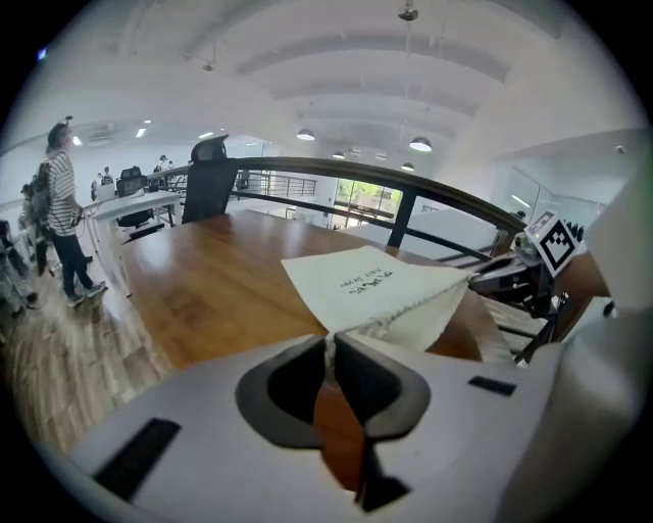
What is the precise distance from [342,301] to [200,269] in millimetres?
280

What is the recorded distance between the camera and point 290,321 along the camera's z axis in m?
0.198

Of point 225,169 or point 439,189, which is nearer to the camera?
point 439,189

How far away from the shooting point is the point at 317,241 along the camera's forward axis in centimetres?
48.7

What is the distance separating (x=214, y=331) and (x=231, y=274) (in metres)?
0.130

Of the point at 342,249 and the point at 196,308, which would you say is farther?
the point at 342,249

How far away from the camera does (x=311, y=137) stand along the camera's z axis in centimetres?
361.4

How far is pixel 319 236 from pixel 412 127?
551.2 centimetres

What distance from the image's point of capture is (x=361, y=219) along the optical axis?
27.88 inches

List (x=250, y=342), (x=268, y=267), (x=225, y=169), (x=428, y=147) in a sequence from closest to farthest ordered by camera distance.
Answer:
(x=250, y=342), (x=268, y=267), (x=225, y=169), (x=428, y=147)

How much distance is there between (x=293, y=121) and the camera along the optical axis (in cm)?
409.8

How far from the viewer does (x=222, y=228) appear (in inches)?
18.24

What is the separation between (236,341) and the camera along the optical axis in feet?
0.500

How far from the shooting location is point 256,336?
166 mm

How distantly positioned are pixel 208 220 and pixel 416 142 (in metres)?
4.058

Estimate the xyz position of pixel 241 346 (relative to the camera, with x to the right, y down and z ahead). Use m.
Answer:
(-0.099, 0.100, 0.149)

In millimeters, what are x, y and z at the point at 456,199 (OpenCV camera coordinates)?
(516, -242, 490)

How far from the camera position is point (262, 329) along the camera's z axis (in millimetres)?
177

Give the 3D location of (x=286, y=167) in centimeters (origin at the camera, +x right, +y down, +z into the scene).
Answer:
(-21.6, -47.9, 71.0)

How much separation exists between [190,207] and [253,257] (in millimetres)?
907

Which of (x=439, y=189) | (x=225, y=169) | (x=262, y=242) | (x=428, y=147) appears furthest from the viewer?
(x=428, y=147)

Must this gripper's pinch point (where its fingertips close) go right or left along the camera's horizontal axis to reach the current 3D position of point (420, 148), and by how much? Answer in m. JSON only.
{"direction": "right", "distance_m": 2.154}

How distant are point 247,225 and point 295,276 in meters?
0.369

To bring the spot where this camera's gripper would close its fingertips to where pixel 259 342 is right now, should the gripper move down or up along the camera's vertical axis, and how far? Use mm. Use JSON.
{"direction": "down", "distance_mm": 44}

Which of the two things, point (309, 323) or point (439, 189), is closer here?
point (309, 323)

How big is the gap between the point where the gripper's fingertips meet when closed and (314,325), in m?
0.099

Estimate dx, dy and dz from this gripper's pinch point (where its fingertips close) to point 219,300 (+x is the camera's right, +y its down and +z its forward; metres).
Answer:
(-0.171, 0.009, 0.091)
